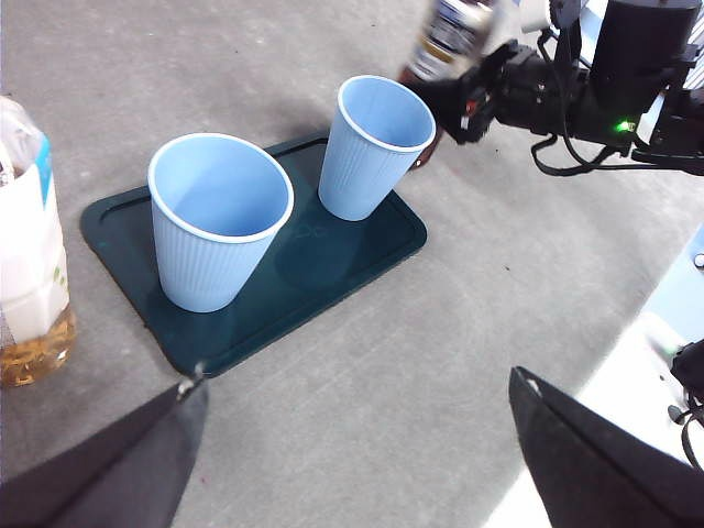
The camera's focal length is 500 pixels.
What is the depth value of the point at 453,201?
approx. 54.8 centimetres
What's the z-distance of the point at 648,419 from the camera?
approx. 46.8 centimetres
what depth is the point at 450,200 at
approx. 54.7 centimetres
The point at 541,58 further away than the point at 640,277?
nope
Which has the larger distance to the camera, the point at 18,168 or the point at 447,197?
the point at 447,197
